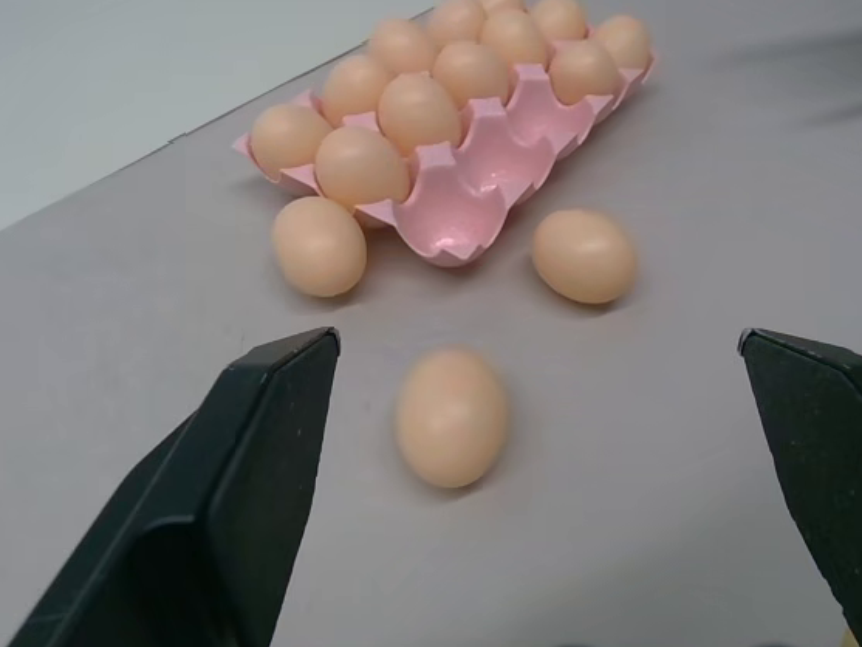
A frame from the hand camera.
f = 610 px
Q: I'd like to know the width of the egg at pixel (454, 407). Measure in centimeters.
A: 3.8 centimeters
